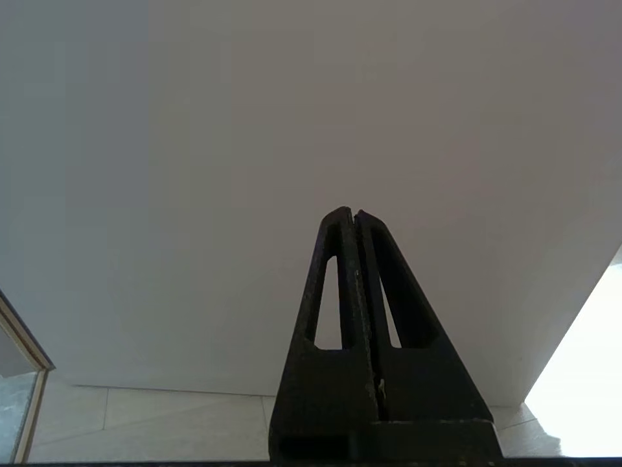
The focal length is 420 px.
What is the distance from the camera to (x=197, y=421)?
84.5 cm

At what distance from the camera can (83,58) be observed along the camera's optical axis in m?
0.440

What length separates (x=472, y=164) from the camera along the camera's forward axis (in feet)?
1.609

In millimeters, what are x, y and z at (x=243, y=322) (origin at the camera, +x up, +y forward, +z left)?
(-151, 715, 115)

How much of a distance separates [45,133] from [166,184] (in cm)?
14.6

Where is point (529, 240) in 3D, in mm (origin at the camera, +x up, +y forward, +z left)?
(-9, 554, -286)

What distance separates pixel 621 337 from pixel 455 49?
0.931 meters

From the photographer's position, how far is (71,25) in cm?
41.9

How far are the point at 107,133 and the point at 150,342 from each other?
1.393ft

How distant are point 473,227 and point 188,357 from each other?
0.559 m

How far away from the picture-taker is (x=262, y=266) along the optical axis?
0.622 metres

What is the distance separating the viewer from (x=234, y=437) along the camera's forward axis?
821mm

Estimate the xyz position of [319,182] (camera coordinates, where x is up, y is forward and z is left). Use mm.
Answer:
(62, 522, -9)

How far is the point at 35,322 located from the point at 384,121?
2.313 ft

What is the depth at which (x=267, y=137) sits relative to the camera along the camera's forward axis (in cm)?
48.7

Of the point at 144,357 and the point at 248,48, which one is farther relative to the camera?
the point at 144,357

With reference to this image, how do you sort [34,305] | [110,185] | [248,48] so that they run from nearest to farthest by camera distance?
[248,48], [110,185], [34,305]

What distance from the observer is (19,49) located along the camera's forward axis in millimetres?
437

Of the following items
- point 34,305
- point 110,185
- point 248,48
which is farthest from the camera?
point 34,305

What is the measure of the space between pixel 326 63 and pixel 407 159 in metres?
0.143

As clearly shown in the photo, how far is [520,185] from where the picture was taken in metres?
0.503

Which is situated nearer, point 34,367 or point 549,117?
point 549,117
